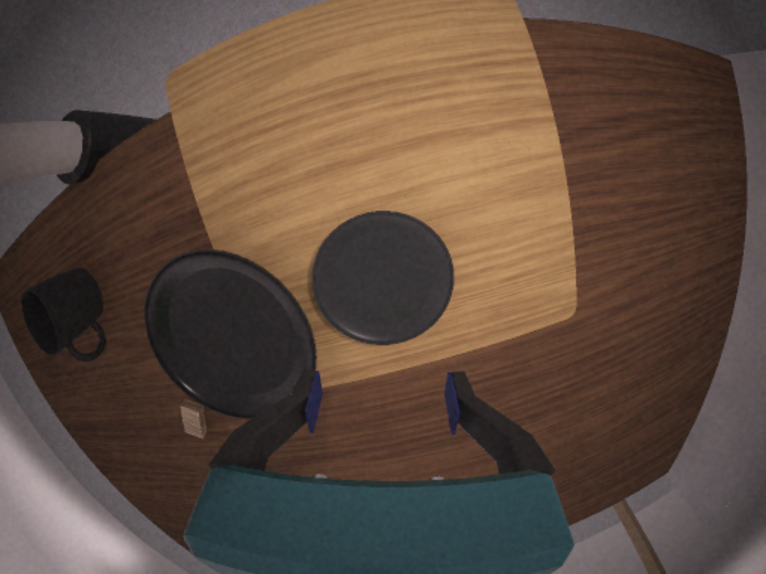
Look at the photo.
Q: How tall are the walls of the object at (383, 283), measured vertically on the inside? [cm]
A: About 0.8 centimetres.
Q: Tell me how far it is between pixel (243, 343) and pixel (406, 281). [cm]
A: About 18.5 centimetres.
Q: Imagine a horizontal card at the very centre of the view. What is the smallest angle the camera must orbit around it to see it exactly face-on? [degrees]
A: About 21 deg.
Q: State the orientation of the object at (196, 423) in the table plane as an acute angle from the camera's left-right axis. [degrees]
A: About 76 deg.
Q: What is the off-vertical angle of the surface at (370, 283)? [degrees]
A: About 90 deg.
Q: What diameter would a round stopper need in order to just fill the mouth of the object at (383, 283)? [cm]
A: About 12.7 centimetres.
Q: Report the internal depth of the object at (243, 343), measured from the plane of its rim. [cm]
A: About 1.8 centimetres.
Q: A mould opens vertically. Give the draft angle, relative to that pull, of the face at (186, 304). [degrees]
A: About 90 deg.
